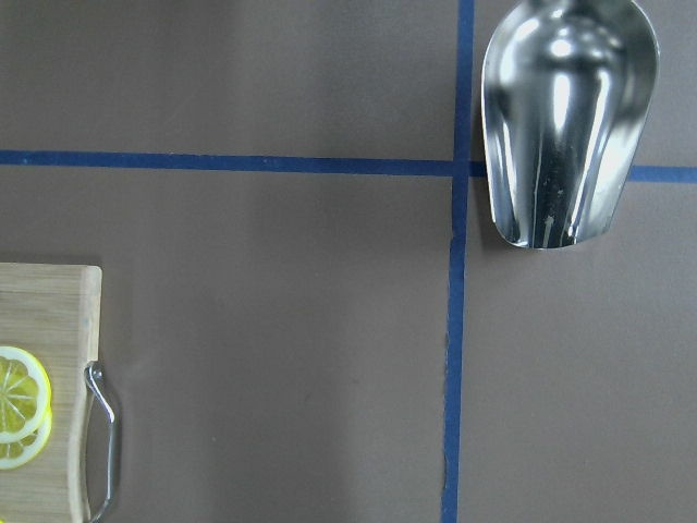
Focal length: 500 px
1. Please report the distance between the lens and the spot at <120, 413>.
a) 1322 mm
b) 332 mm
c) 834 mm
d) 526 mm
b) 332 mm
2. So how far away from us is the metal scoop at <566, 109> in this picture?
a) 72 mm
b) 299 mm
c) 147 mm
b) 299 mm
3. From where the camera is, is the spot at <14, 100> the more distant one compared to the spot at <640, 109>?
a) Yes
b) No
a) Yes
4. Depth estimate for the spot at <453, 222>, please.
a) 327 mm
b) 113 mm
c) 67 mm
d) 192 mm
a) 327 mm
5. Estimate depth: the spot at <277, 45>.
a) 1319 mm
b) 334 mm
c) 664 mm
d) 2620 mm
b) 334 mm
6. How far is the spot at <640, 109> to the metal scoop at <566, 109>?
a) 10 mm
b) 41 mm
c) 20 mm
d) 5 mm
b) 41 mm
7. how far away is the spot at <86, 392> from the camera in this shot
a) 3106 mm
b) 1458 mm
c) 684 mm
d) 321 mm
d) 321 mm
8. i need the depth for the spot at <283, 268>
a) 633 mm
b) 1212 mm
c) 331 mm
c) 331 mm
